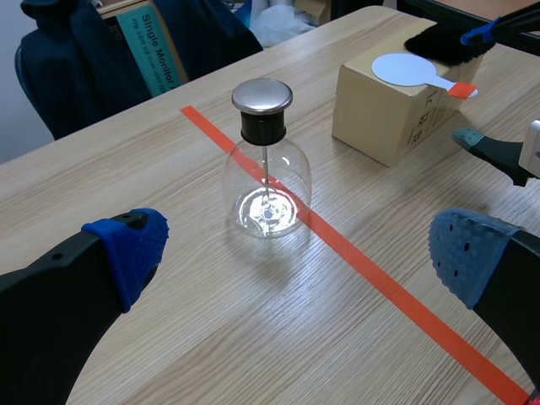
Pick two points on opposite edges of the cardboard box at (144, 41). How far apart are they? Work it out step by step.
True size ≈ 7.1 cm
Edges: (130, 50), (166, 28)
Size in pixels = √((166 − 130)² + (50 − 28)²) = 42 px
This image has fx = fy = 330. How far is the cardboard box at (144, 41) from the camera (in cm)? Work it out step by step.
Depth = focal length × true size ÷ size in pixels = 330 × 7.1 ÷ 42 = 55.8 cm
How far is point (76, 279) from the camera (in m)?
0.07
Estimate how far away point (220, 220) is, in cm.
37.7
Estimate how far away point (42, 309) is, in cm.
6.7
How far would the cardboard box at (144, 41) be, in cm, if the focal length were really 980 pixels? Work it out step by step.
Depth = focal length × true size ÷ size in pixels = 980 × 7.1 ÷ 42 = 165.7 cm
